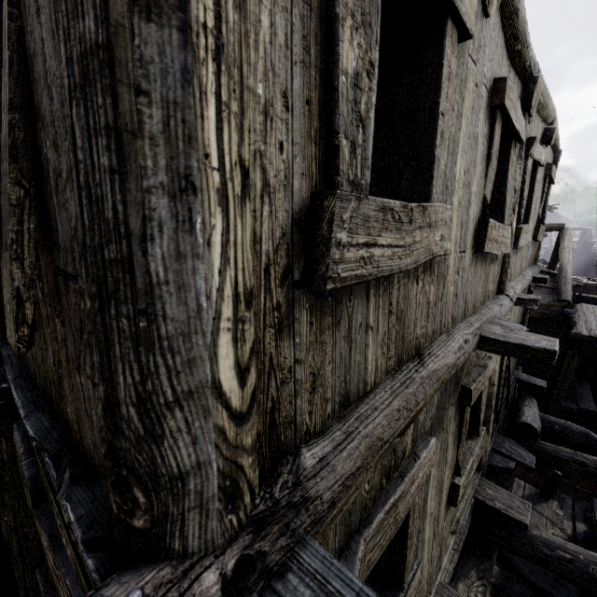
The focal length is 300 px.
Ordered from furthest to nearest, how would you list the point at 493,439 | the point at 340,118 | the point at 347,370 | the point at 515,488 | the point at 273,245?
the point at 515,488 → the point at 493,439 → the point at 347,370 → the point at 340,118 → the point at 273,245

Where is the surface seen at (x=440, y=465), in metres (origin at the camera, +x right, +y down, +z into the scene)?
(1.32, 1.55, 2.78)

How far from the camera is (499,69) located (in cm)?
262

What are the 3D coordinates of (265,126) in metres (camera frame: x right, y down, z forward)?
(-0.09, -0.45, 0.78)

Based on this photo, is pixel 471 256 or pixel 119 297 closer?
pixel 119 297

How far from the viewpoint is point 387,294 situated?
1465mm

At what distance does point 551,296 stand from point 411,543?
14871 millimetres

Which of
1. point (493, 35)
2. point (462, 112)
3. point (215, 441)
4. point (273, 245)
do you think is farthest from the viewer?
point (493, 35)

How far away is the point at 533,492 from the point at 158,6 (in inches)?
456

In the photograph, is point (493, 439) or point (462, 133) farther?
point (493, 439)

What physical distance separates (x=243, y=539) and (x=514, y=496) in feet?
17.1

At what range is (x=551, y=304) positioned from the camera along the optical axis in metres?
12.6

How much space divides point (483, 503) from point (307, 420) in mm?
4675

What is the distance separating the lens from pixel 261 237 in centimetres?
81

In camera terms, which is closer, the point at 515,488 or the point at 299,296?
the point at 299,296

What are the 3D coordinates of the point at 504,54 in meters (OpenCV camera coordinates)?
(1.87, -2.22, 2.71)

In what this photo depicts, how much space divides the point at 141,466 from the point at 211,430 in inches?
6.4

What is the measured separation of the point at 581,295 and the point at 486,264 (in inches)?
603

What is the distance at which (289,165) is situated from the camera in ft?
2.82

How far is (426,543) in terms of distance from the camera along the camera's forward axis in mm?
2719

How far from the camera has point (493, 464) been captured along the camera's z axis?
4.79 metres

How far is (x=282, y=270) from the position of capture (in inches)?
34.9

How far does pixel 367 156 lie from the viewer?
109cm
